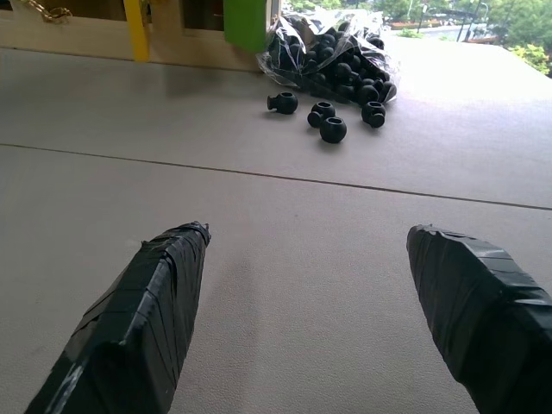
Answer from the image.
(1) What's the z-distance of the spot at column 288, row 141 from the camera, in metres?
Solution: 0.237 metres from the camera.
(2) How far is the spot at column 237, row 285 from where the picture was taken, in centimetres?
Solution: Roughly 13.6 centimetres.
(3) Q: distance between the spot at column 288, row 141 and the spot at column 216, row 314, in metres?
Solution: Roughly 0.144 metres.
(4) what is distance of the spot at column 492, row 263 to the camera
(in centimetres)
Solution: Looks like 6.8 centimetres.
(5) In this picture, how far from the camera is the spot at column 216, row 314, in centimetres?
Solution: I'd estimate 12.5 centimetres.
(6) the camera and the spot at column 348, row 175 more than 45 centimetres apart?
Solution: No
